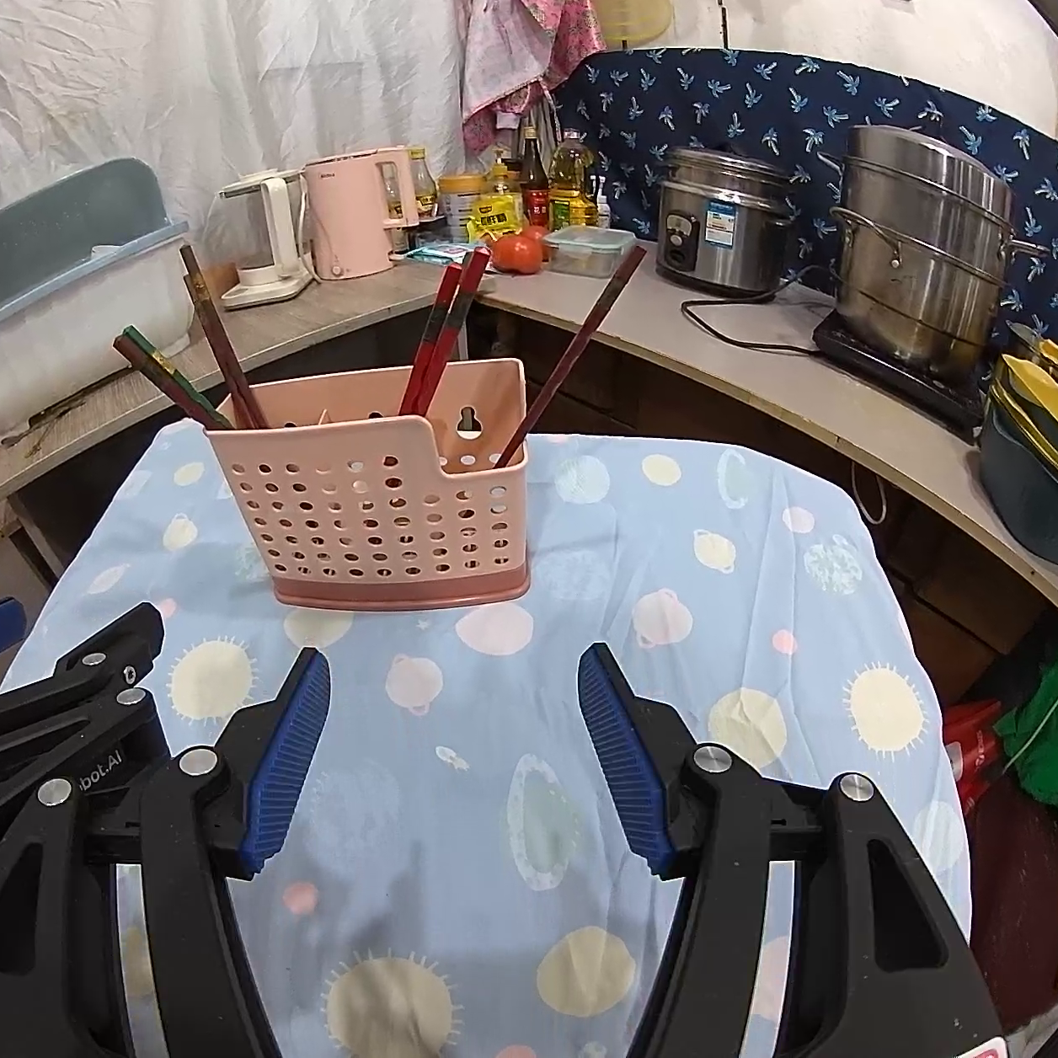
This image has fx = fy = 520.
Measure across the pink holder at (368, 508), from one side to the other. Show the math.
Actual size ≈ 16.1 cm
Edge pixels: (362, 371), (382, 610)
Size in the image = √((382 - 362)² + (610 - 371)²) = 240 px
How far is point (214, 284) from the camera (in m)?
0.83
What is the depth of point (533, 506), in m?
0.41
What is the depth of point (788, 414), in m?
0.48
